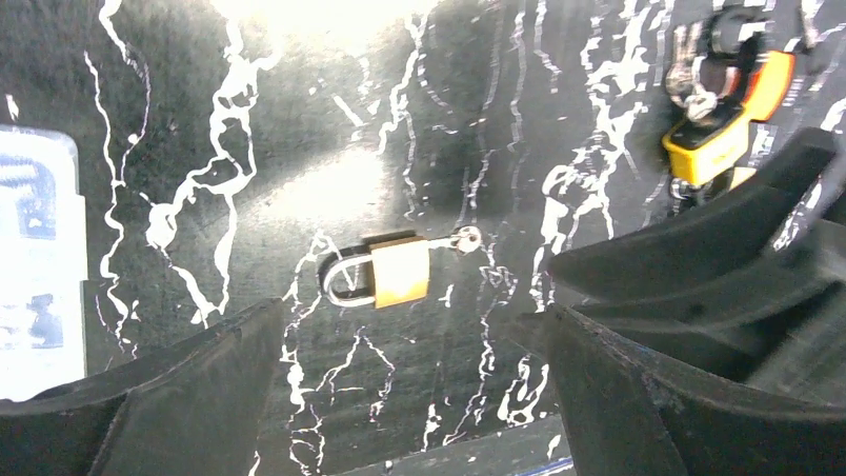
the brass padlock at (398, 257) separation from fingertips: 9 centimetres
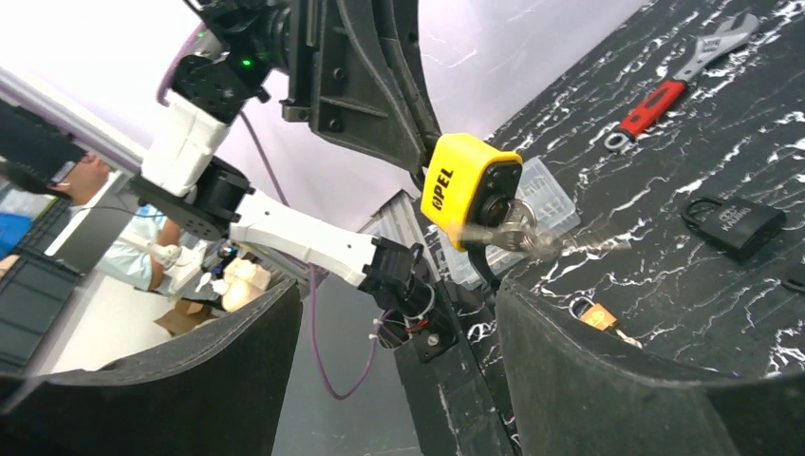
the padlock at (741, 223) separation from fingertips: 44 centimetres
